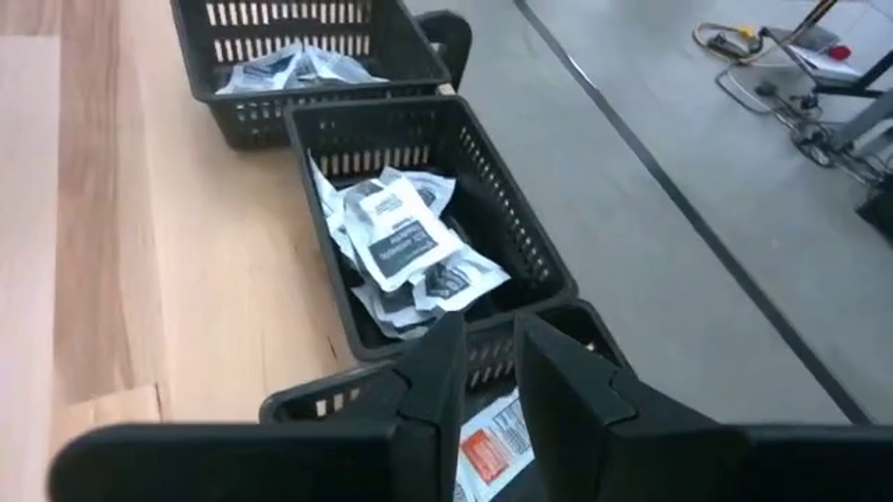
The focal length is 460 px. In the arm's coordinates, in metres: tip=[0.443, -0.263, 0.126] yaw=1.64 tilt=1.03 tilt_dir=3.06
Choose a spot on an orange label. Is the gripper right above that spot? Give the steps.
Orange label: pixel (484, 452)
Spot straight below the gripper: (401, 459)
Gap right in the image ~ 0.038 m
Gap up in the image ~ 0.003 m
Image right, in the arm's axes = (cos(yaw), sin(yaw)) = (cos(1.64), sin(1.64)) = (-0.069, 0.998)
Image up, in the arm's axes = (-sin(yaw), cos(yaw)) = (-0.998, -0.069)
Move = gap right * image right + gap up * image up = 0.038 * (-0.069, 0.998) + 0.003 * (-0.998, -0.069) = (-0.006, 0.038) m
Target = tip + move = (0.443, -0.263) + (-0.006, 0.038) = (0.437, -0.225) m
Distance to move = sqrt((-0.006)**2 + 0.038**2) = 0.038 m
Lined up (within 0.02 m)? 0.038 >= 0.02, so no
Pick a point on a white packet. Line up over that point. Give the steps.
White packet: pixel (401, 239)
Spot straight below the gripper: (401, 459)
Gap right in the image ~ -0.012 m
Gap up in the image ~ 0.104 m
Image right, in the arm's axes = (cos(yaw), sin(yaw)) = (cos(1.64), sin(1.64)) = (-0.069, 0.998)
Image up, in the arm's axes = (-sin(yaw), cos(yaw)) = (-0.998, -0.069)
Move = gap right * image right + gap up * image up = -0.012 * (-0.069, 0.998) + 0.104 * (-0.998, -0.069) = (-0.103, -0.019) m
Target = tip + move = (0.443, -0.263) + (-0.103, -0.019) = (0.340, -0.282) m
Distance to move = sqrt((-0.103)**2 + (-0.019)**2) = 0.105 m
Already lined up (within 0.02 m)? 0.105 >= 0.02, so no
